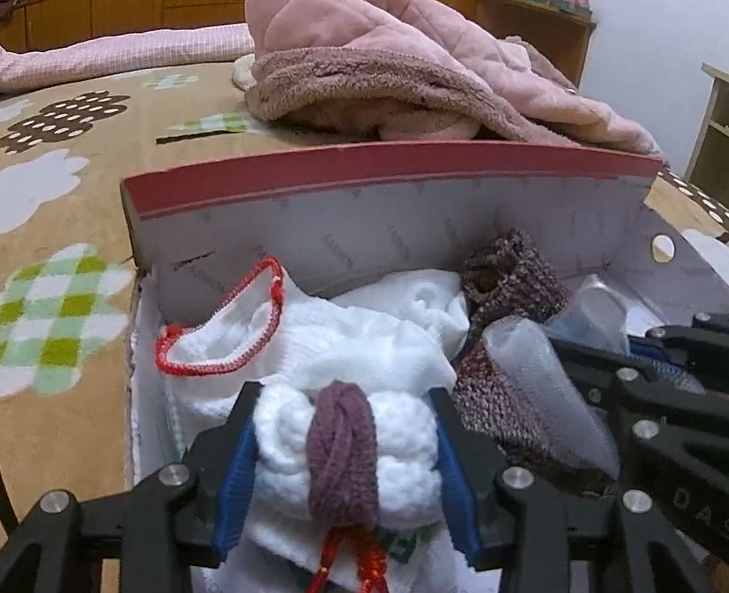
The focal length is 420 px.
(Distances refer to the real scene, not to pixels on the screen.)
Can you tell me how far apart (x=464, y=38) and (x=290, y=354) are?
522 mm

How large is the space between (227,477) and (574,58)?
224.7 cm

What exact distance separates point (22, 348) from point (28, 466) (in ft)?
0.235

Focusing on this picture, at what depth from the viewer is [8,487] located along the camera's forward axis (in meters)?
0.104

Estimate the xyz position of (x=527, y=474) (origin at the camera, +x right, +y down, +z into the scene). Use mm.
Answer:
(34, 37, 76)

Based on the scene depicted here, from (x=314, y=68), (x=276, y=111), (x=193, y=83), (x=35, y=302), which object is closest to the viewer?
(x=35, y=302)

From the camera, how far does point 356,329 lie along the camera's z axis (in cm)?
13.0

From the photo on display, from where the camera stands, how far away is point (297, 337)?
0.403ft

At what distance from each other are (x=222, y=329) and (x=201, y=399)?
0.87 inches

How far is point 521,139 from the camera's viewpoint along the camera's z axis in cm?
40.8

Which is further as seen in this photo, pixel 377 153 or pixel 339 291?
pixel 339 291

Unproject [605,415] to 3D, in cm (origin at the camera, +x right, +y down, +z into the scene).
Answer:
(7.2, 3.5, 10.5)

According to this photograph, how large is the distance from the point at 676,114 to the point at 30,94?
2.077 metres

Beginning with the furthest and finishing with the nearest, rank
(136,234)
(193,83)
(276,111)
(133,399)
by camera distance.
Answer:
(193,83) → (276,111) → (136,234) → (133,399)

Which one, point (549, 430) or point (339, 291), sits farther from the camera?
point (339, 291)

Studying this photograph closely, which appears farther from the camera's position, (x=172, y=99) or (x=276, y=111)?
(x=172, y=99)

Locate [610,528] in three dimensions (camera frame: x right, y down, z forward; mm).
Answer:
(51, 47, 63)

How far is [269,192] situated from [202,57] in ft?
2.848

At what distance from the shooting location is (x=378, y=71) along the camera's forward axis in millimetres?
343

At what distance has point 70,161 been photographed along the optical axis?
33.4 centimetres

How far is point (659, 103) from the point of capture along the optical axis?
125.3 centimetres

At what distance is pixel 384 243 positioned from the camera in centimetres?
16.4

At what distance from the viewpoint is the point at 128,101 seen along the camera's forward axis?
19.69 inches
